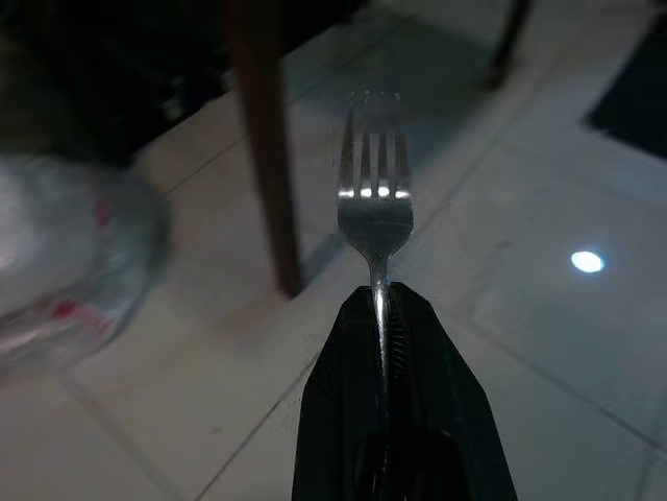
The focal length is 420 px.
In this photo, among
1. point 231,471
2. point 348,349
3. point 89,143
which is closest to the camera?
point 348,349

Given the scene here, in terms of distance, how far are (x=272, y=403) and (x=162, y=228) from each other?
0.495m

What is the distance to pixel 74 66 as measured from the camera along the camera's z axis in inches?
35.85

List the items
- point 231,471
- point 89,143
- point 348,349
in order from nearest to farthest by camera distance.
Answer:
point 348,349 < point 231,471 < point 89,143

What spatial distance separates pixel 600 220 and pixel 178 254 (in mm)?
1004

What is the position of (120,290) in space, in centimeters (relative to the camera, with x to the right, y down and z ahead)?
(-43.4, 8.9, 86.2)

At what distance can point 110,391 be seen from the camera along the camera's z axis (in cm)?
80.3

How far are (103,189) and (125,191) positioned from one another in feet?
0.275

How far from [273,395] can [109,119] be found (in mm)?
739

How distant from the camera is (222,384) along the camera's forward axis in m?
0.805

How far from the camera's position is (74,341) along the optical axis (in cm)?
82.1

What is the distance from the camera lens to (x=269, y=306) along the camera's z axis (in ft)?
2.927

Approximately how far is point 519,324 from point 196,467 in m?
0.669

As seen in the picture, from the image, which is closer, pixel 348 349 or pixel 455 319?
pixel 348 349

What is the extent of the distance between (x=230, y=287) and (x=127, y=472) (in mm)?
378

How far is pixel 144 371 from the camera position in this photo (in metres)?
0.823

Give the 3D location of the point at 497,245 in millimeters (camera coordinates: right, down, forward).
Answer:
(377, -2, 978)

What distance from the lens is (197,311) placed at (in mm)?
888

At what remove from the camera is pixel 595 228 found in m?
1.012

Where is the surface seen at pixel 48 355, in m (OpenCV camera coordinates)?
(-0.546, 0.207, 0.811)

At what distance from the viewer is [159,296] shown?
2.984 feet
